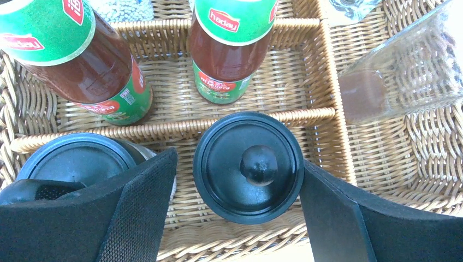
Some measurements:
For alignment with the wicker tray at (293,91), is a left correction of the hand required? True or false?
false
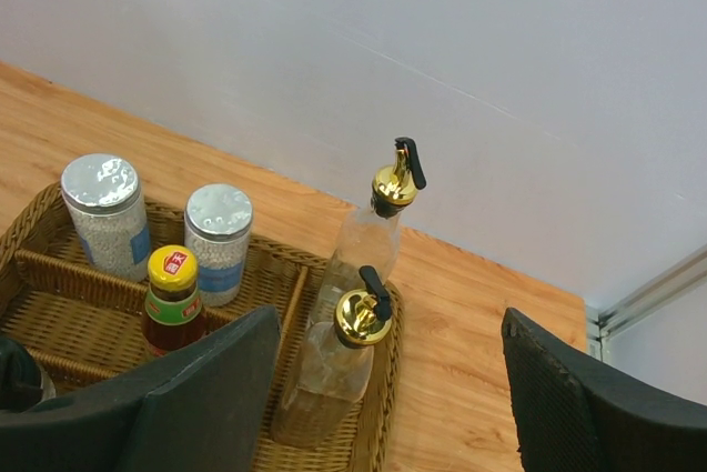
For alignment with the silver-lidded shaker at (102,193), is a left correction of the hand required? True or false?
true
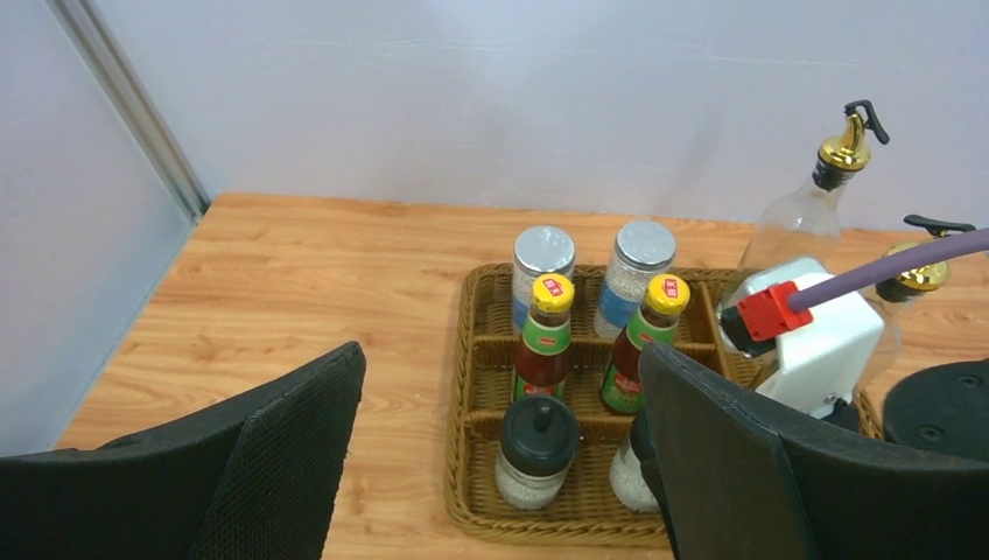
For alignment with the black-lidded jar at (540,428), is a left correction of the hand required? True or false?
false
